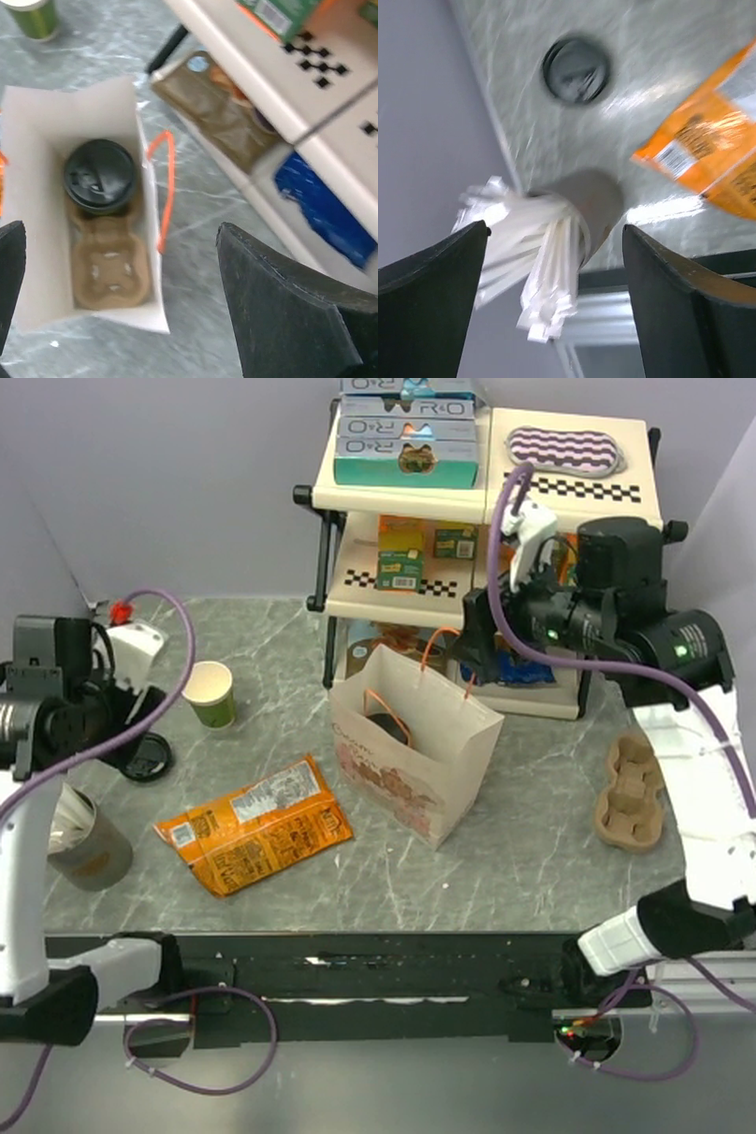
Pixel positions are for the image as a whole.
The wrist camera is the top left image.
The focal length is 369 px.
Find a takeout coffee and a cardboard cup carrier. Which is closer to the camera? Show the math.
Takeout coffee: at (100, 177), depth ≈ 43.8 cm
Cardboard cup carrier: at (109, 265), depth ≈ 52.4 cm
Comparison: 43.8 < 52.4
Answer: takeout coffee
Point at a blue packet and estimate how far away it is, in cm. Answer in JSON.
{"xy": [315, 195], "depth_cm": 49.6}
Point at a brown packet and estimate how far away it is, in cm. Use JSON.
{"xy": [212, 102], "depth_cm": 53.1}
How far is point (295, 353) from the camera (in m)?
0.078
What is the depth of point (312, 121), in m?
0.348
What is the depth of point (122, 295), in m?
0.517
